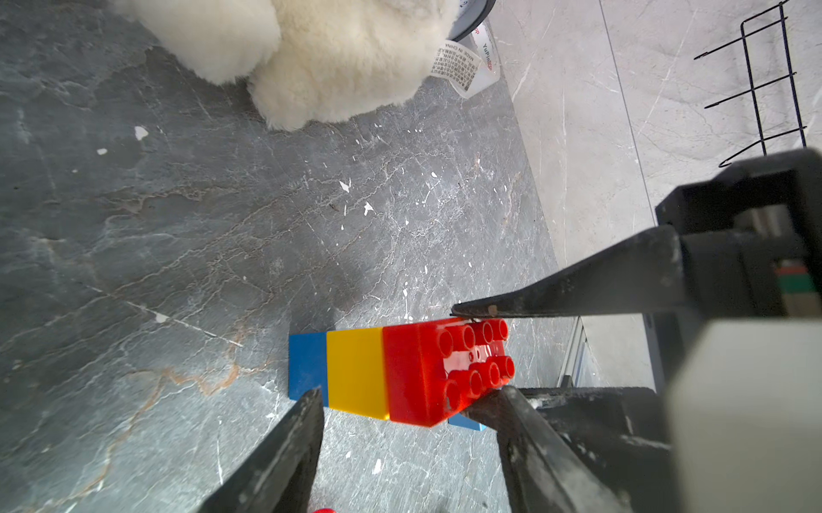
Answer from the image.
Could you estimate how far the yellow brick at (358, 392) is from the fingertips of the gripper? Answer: About 33 mm.
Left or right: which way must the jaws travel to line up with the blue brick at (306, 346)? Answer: Left.
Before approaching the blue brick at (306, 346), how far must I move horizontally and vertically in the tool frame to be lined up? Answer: Left: 54 mm and down: 24 mm.
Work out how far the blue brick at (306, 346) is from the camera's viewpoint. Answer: About 150 mm.
